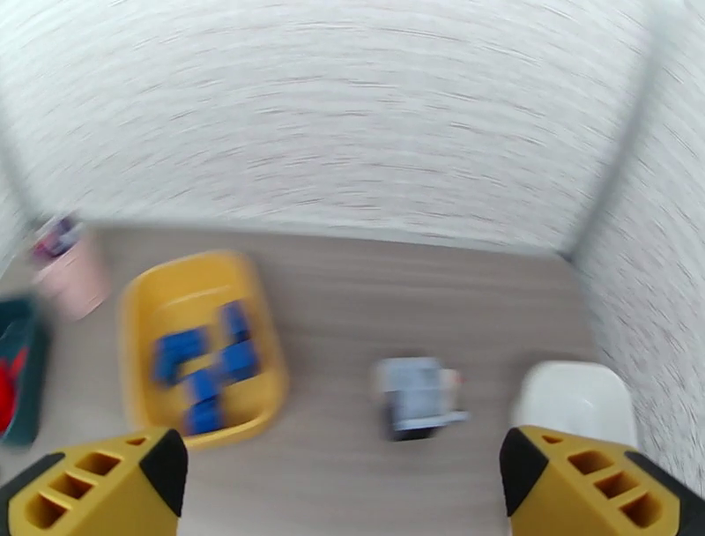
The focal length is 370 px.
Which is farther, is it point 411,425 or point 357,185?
point 357,185

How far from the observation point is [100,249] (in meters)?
0.550

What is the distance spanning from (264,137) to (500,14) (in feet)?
1.243

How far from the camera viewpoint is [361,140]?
20.01 inches

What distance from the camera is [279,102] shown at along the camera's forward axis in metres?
0.467

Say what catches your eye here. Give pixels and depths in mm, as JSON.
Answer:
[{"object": "white tray", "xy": [573, 401], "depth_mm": 393}]

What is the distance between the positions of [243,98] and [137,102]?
0.593 feet

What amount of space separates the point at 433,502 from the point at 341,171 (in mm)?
464

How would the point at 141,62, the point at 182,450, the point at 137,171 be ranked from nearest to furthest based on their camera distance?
the point at 182,450, the point at 141,62, the point at 137,171

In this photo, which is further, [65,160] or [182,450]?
[65,160]

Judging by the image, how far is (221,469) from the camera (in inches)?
13.23

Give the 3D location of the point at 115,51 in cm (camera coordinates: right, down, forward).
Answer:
(-34.8, -33.0, 38.2)

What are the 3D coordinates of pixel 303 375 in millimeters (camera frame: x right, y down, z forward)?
(-53, 120, 423)

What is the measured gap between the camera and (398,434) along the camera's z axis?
1.233 ft

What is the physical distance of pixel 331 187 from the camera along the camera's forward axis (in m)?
0.570

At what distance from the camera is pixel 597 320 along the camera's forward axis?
0.543 metres

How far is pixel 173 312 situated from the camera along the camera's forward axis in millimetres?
464

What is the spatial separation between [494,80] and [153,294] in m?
0.537
